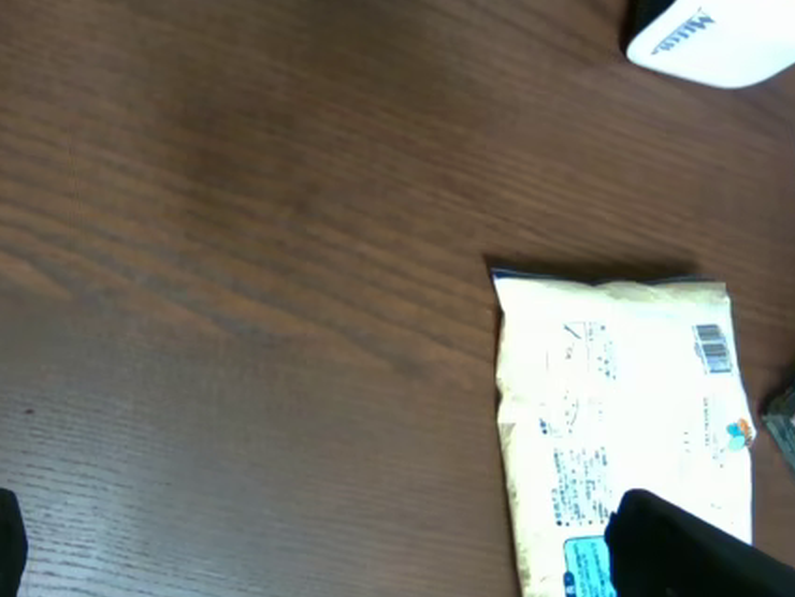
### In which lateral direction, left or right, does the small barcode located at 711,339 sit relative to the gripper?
right

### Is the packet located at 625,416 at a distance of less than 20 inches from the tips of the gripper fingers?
yes

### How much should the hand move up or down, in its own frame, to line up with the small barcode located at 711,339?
down by 2.8 inches

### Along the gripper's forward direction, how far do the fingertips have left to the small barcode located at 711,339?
7.5 inches

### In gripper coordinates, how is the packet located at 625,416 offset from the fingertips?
right by 6.1 inches, then down by 4.2 inches, then forward by 6.9 inches

